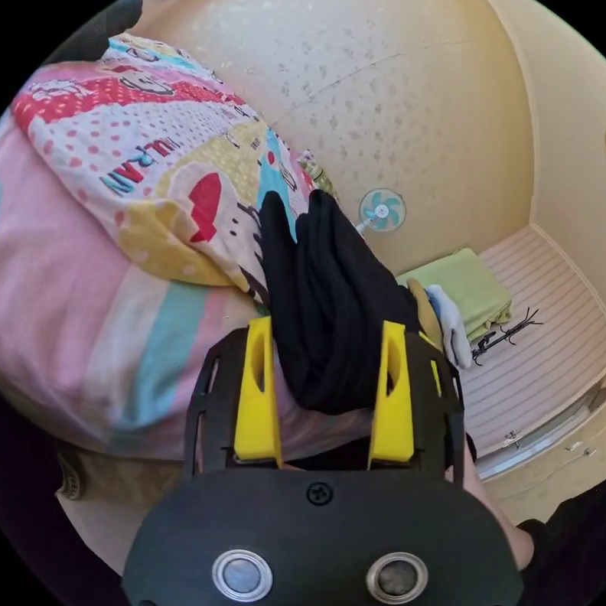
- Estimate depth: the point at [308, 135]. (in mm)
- approximately 1262 mm
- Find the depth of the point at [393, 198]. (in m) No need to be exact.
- approximately 1.42 m
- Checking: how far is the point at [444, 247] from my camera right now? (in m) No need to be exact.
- approximately 1.96 m
